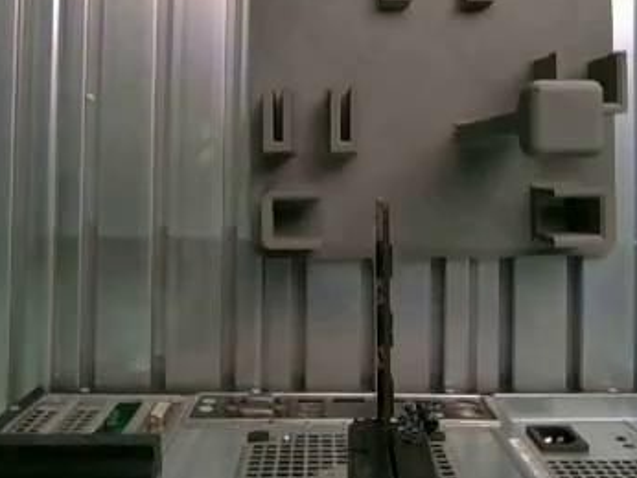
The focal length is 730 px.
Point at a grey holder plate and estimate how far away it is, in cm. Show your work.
Pixel: (439, 74)
Edge pixels: (251, 68), (625, 68)
Size in pixels = 625 − 251 = 374 px
Real size ≈ 20.2 cm
Distance = focal length × real size ÷ size in pixels = 730 × 20.2 ÷ 374 = 39.4 cm
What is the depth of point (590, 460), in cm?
35.1
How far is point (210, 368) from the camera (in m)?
0.412
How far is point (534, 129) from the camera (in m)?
0.277
